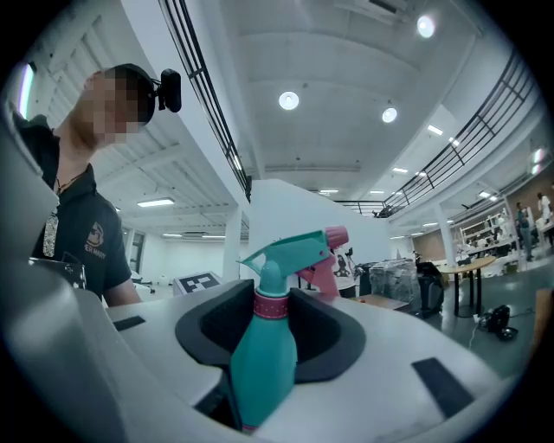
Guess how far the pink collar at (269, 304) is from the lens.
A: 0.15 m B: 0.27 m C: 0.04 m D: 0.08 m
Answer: D
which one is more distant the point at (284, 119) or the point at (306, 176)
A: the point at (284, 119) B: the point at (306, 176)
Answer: B
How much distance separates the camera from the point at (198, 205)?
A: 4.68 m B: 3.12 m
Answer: B
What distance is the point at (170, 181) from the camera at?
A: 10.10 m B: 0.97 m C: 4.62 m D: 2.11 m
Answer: D
